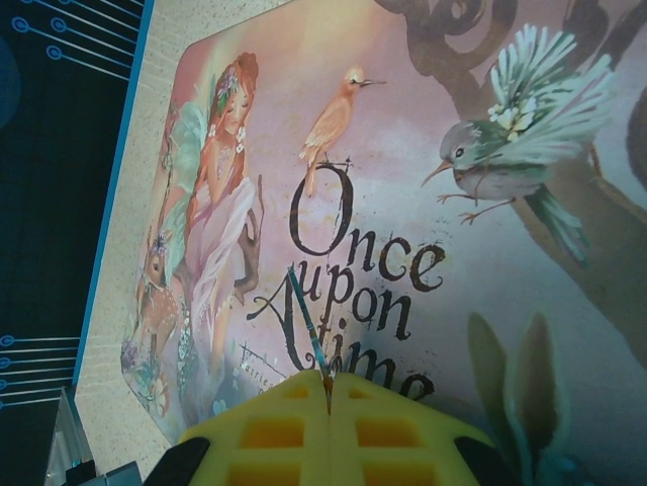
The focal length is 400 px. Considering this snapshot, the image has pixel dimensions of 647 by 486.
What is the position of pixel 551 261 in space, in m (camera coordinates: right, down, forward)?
(0.039, 0.002, 0.067)

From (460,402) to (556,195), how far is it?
42 millimetres

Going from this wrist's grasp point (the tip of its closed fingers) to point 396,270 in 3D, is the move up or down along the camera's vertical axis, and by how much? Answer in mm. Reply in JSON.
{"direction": "up", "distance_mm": 29}

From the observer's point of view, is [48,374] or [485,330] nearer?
[485,330]

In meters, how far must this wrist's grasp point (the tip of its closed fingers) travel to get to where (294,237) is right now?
0.047

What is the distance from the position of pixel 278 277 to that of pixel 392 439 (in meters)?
0.063

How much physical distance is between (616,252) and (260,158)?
0.107 metres

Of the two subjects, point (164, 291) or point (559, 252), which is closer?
point (559, 252)

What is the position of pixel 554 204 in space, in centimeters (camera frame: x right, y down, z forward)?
(3.9, -0.7, 6.7)

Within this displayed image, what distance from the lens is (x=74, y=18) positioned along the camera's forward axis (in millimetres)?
547

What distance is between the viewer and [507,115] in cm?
7.5

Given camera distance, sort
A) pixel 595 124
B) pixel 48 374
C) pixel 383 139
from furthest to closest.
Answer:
pixel 48 374 > pixel 383 139 > pixel 595 124

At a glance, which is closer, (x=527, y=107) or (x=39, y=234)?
(x=527, y=107)

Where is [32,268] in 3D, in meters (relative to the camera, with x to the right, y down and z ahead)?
(-0.444, 0.033, 0.595)

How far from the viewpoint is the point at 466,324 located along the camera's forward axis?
7.7 cm

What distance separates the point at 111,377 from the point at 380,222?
0.512 m

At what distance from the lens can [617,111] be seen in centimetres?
6.2

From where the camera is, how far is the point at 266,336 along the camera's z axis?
12.4 cm

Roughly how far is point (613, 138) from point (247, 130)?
115 mm

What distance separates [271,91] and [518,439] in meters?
0.122

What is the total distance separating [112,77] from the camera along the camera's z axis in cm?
59.5

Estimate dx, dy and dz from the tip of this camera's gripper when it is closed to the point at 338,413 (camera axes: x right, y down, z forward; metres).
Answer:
(0.001, -0.005, -0.022)

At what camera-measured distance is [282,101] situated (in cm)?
13.1

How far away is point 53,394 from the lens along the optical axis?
660mm

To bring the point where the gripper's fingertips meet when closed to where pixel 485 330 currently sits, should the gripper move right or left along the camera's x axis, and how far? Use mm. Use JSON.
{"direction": "right", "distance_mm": 29}

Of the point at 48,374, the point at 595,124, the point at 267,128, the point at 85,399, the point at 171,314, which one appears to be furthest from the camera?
the point at 48,374

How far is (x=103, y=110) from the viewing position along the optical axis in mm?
600
